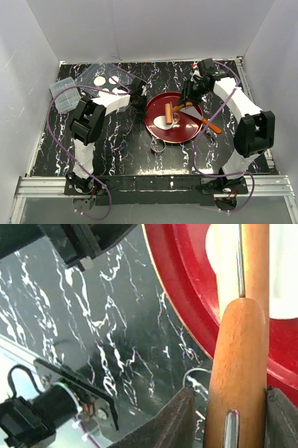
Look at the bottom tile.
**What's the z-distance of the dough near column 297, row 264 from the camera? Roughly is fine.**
25 cm

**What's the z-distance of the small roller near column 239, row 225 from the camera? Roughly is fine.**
18 cm

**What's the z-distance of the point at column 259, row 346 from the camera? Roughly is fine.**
16 cm

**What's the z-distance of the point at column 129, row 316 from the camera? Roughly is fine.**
44 cm

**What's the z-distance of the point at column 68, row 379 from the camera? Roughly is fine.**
65 cm

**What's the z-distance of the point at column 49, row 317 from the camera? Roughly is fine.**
59 cm

